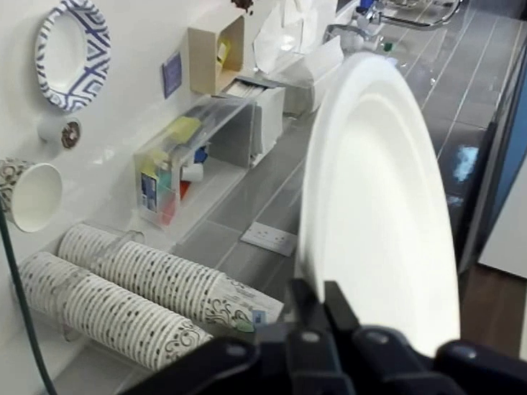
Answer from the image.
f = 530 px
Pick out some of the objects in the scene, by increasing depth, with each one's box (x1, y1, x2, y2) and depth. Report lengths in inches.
blue patterned paper plate: [35, 0, 111, 112]; 29.4 in
clear plastic organizer: [29, 222, 145, 342]; 31.4 in
patterned paper cup: [201, 276, 283, 333]; 32.2 in
clear plastic organizer: [134, 98, 249, 227]; 40.3 in
beige wooden box: [188, 4, 244, 95]; 42.8 in
white electrical outlet: [241, 222, 298, 257]; 44.6 in

